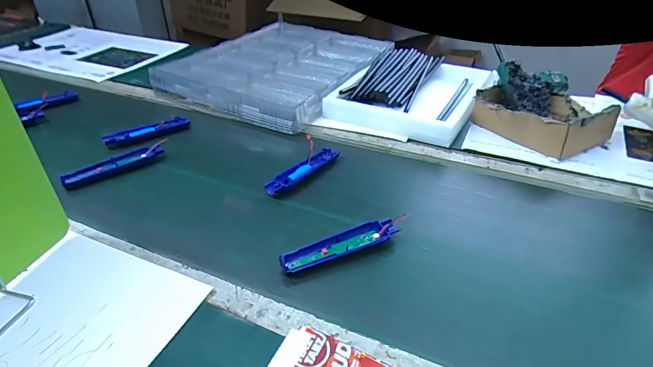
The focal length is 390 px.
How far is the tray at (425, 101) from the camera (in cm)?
94.4
